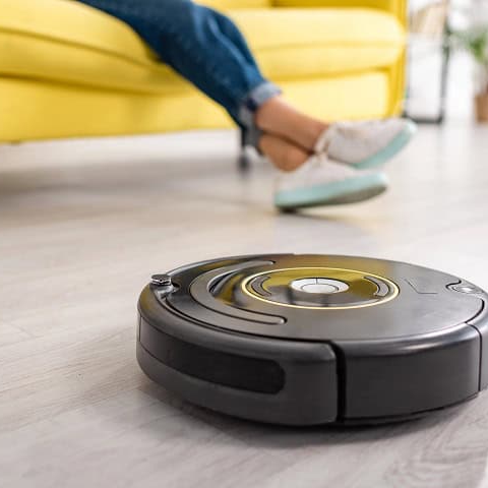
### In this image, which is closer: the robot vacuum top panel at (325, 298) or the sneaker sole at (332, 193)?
the robot vacuum top panel

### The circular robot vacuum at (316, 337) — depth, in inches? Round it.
46 inches

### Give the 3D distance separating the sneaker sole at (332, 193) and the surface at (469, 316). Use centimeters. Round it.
76 centimeters

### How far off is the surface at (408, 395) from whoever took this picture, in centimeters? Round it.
118 centimeters

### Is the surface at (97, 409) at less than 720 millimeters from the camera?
no

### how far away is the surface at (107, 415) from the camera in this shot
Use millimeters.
1228 millimeters

